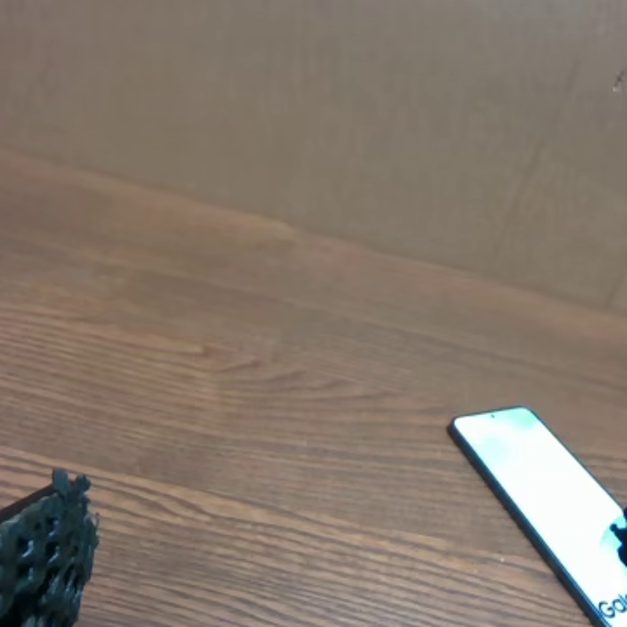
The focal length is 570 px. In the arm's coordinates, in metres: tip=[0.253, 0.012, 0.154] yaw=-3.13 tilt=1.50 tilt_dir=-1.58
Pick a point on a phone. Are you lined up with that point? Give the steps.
Phone: at (561, 505)
Going straight down, the gripper lands: below the image
Gap right in the image ≈ 0.171 m
Gap up in the image ≈ 0.174 m
Image right, in the arm's axes = (cos(yaw), sin(yaw)) = (cos(-3.13), sin(-3.13)) = (-1.000, -0.012)
Image up, in the arm's axes = (-sin(yaw), cos(yaw)) = (0.012, -1.000)
Move = gap right × image right + gap up × image up = 0.171 × (-1.000, -0.012) + 0.174 × (0.012, -1.000) = (-0.169, -0.176) m
Target = tip + move = (0.253, 0.012) + (-0.169, -0.176) = (0.084, -0.164) m
Distance to move = √((-0.169)² + (-0.176)²) = 0.244 m
Lined up (within 0.02 m)? 0.244 ≥ 0.02, so no
